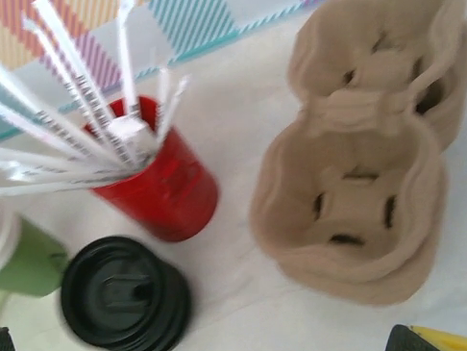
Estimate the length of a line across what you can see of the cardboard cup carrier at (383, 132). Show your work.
Actual span ≈ 11.0 cm
Opposite edges: (298, 115), (449, 146)
Span in the image = √((449 − 298)² + (146 − 115)²) = 154 px
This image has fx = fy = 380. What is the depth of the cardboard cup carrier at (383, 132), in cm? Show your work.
Depth = focal length × actual span ÷ span in the image = 380 × 11.0 ÷ 154 = 27.1 cm
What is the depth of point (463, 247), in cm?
27.4
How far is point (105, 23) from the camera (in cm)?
48.3
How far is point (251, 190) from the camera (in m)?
0.372
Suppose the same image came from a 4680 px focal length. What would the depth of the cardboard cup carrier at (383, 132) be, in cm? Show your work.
Depth = focal length × actual span ÷ span in the image = 4680 × 11.0 ÷ 154 = 334.3 cm
